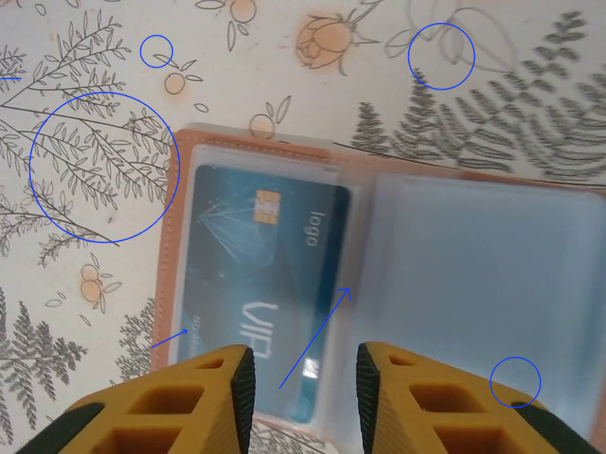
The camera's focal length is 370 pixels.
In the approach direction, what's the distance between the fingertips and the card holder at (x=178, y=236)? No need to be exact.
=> 0.06m from the fingertips.
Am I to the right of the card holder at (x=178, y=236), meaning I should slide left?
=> yes
